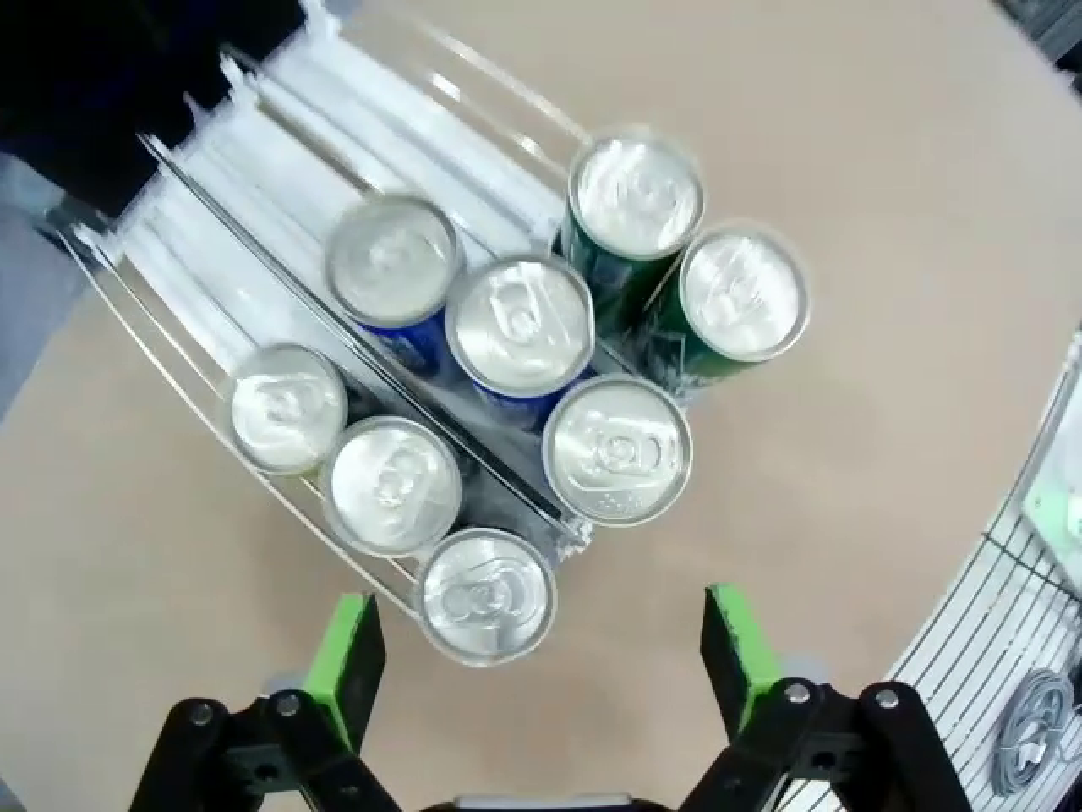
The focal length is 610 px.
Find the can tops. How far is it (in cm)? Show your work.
Position in the image: (519, 323)
Opposite edges: (446, 341), (592, 316)
Size in the image = sqrt((592 - 446)^2 + (341 - 316)^2) = 148 px
True size ≈ 5.1 cm
Depth = focal length * true size / size in the image = 610 * 5.1 / 148 = 21.0 cm
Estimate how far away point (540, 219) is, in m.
0.355
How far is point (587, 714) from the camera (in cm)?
33.5
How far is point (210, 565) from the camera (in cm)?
33.5
